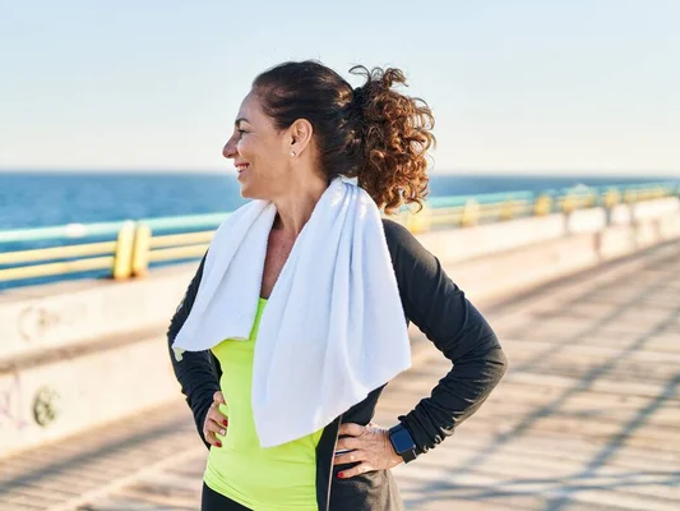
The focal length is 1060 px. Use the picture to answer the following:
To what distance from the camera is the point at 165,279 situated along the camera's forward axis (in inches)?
351

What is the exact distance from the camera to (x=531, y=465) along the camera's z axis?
6443 mm

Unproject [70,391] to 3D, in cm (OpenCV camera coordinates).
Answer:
(-177, 89, 692)

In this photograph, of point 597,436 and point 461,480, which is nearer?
point 461,480

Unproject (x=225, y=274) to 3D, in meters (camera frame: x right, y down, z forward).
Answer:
(-0.27, 0.04, 2.51)

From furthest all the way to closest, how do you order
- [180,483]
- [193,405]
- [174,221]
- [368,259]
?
[174,221] → [180,483] → [193,405] → [368,259]

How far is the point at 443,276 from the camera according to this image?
7.66 ft

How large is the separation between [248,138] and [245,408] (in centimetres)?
62

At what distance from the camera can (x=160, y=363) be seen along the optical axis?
25.8ft

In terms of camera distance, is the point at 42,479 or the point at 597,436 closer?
the point at 42,479

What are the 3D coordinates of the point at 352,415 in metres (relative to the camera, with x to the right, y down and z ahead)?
(0.03, 0.36, 2.37)

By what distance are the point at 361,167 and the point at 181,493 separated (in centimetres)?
385

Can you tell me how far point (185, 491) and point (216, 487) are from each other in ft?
11.7

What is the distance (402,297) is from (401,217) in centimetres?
1320

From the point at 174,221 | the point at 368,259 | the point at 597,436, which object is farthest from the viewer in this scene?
the point at 174,221

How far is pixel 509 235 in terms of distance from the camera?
63.1ft

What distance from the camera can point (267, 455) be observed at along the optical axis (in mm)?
2355

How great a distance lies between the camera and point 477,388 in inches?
93.8

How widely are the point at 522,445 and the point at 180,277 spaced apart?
3484 millimetres

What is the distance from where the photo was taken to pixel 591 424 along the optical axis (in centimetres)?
752

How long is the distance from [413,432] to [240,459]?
401 mm

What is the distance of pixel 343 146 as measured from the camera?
2424 mm

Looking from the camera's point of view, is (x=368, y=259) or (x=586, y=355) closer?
(x=368, y=259)
